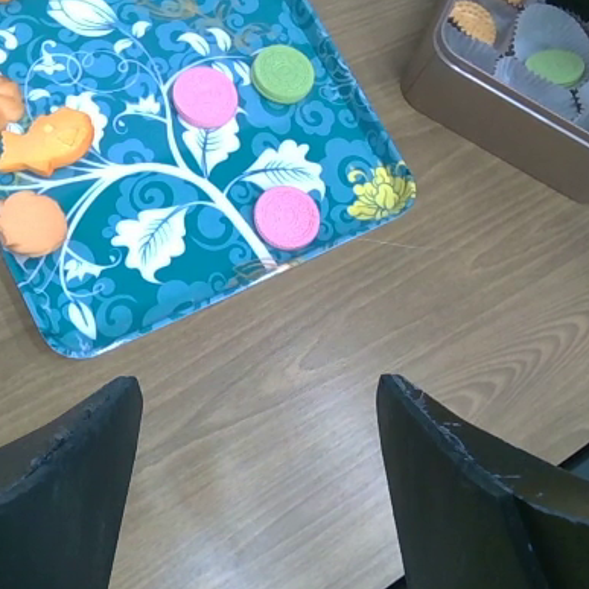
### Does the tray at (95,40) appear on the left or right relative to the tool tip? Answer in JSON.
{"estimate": "left"}

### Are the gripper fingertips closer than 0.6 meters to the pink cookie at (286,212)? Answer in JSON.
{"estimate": true}

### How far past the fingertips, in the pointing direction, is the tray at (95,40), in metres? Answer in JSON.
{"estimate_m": 0.316}

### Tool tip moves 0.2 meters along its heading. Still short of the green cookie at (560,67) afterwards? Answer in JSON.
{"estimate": true}

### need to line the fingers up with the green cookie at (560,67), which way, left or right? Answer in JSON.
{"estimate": "right"}

